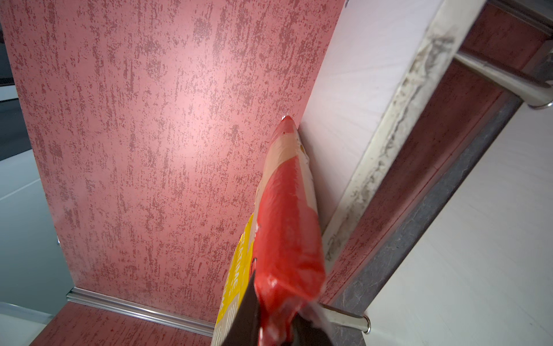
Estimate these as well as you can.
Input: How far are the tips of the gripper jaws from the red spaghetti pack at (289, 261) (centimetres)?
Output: 3.4 centimetres
